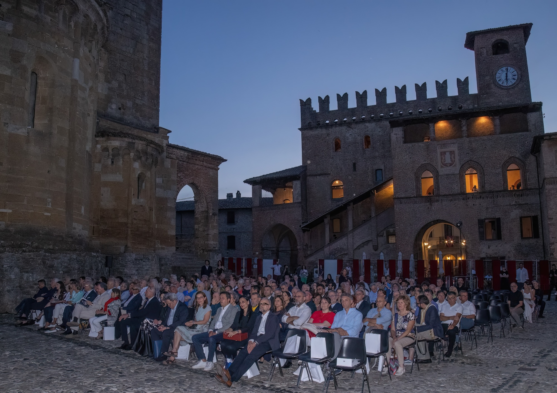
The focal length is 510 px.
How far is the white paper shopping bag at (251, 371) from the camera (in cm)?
820.3
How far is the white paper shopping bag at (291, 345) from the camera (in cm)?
782.8
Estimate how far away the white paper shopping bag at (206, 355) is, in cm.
917.2
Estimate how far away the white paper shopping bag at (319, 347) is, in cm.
748.8
